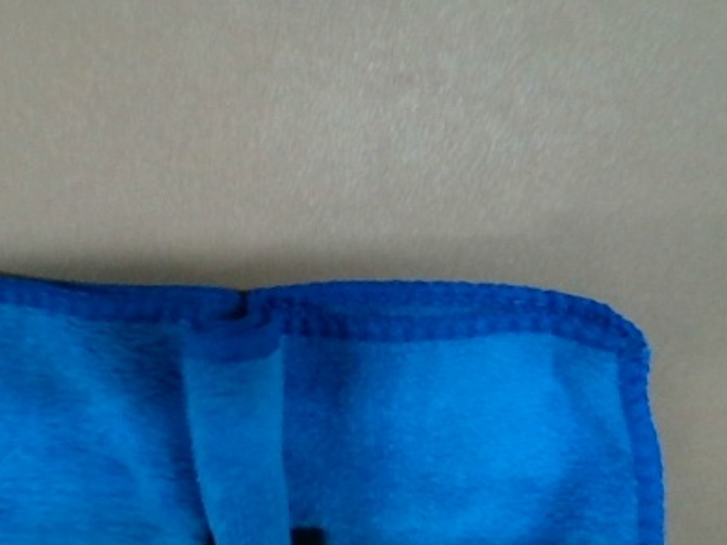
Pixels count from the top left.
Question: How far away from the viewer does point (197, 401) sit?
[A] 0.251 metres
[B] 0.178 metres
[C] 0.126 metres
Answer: C

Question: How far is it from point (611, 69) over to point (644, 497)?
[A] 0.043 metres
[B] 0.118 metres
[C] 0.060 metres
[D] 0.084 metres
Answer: D

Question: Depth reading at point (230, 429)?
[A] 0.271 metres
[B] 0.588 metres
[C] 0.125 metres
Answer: C

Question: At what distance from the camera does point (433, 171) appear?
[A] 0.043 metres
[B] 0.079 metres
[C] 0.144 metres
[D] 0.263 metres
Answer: C

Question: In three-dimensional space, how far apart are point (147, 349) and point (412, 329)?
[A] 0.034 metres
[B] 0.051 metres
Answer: B

